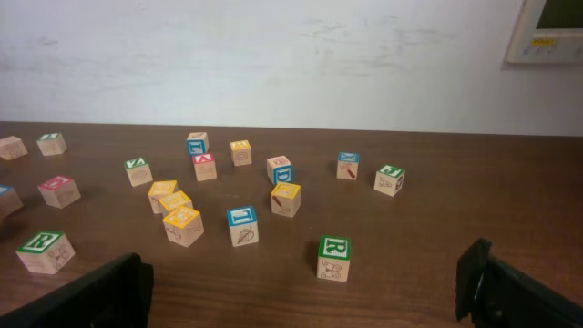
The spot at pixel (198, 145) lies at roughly 52.3 centimeters from the camera.
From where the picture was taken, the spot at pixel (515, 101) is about 59.9 centimeters away.
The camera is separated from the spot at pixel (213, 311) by 26.9 centimeters.
